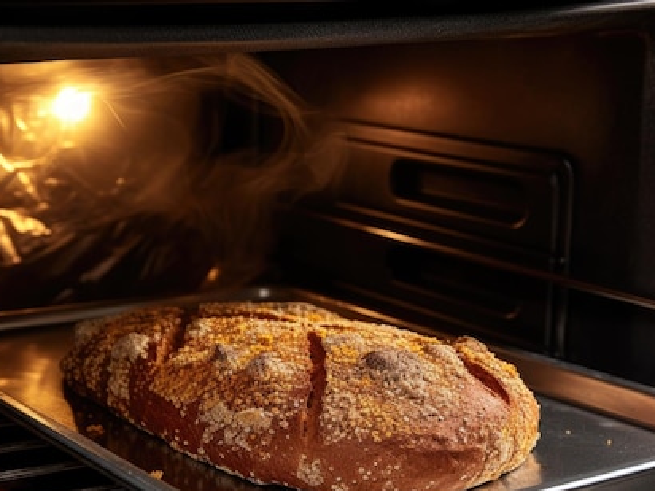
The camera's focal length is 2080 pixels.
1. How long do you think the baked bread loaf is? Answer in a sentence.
The physical length of the baked bread loaf comes to roughly 270mm.
